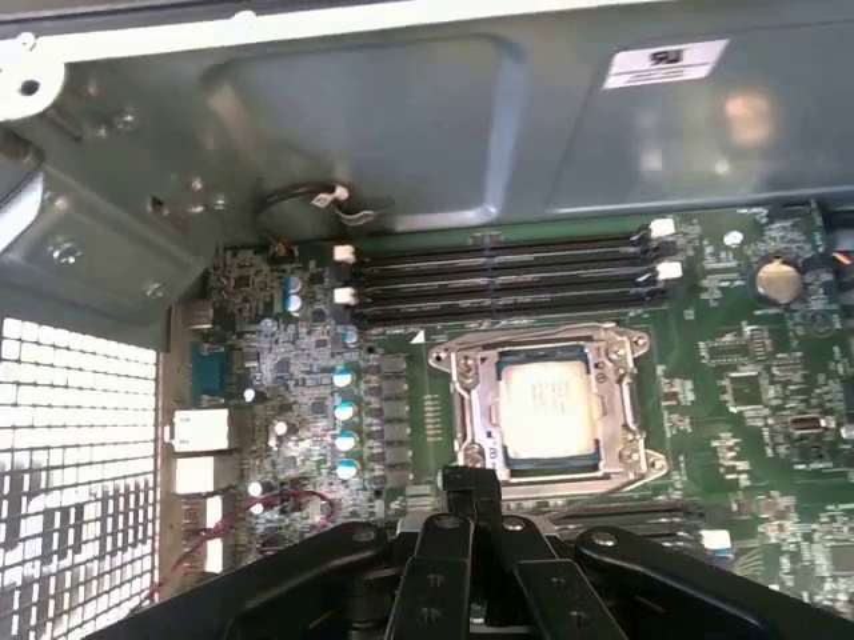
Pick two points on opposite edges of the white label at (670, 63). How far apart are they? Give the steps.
Actual size ≈ 3.2 cm
Endpoints: (608, 70), (720, 58)
Size in the image = √((720 - 608)² + (70 - 58)²) = 113 px
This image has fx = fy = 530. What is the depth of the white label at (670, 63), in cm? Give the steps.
Depth = focal length × actual size / size in the image = 530 × 3.2 / 113 = 15.0 cm
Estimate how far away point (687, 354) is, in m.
0.24
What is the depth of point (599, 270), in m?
0.25
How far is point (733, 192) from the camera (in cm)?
24.3
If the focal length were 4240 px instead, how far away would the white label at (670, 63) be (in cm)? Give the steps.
Depth = focal length × actual size / size in the image = 4240 × 3.2 / 113 = 120.1 cm
